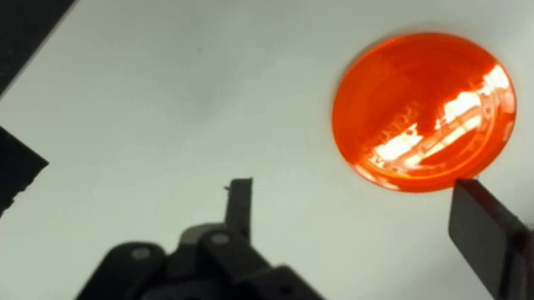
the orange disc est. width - 2.8 in
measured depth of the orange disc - 7.6 in
